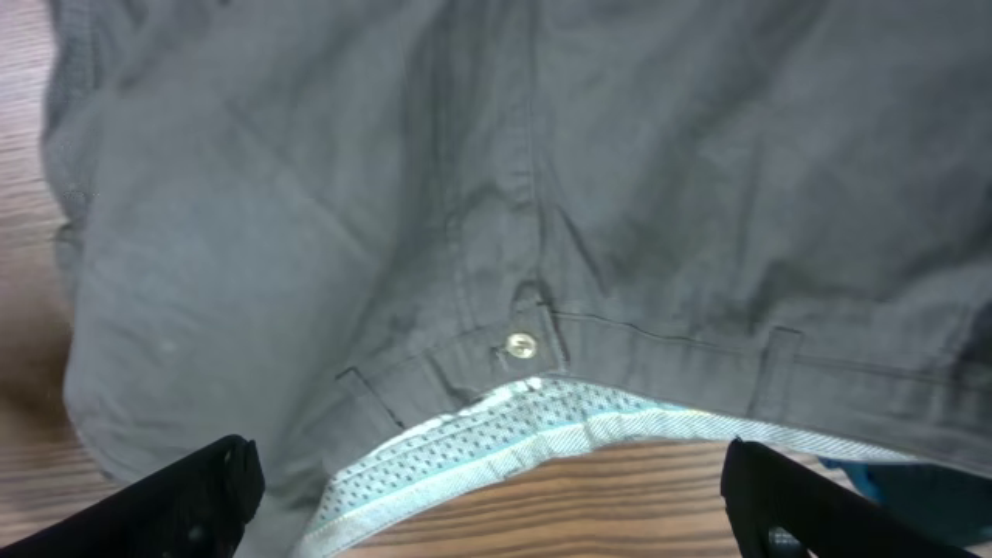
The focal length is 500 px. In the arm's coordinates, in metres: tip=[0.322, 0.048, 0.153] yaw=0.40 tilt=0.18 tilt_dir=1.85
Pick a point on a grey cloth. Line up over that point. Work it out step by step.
Grey cloth: at (377, 183)
Going straight down, the gripper lands at: (486, 273)
Error right in the image ~ -0.051 m
Error up in the image ~ 0.041 m
Image right, in the arm's axes = (cos(yaw), sin(yaw)) = (cos(0.40), sin(0.40)) = (0.921, 0.389)
Image up, in the arm's axes = (-sin(yaw), cos(yaw)) = (-0.389, 0.921)
Move = error right * image right + error up * image up = -0.051 * (0.921, 0.389) + 0.041 * (-0.389, 0.921) = (-0.063, 0.018) m
Goal = tip + move = (0.322, 0.048) + (-0.063, 0.018) = (0.259, 0.066) m
Distance to move = sqrt((-0.063)**2 + 0.018**2) = 0.066 m
Lined up to begin with (within 0.02 m)? 0.066 >= 0.02, so no
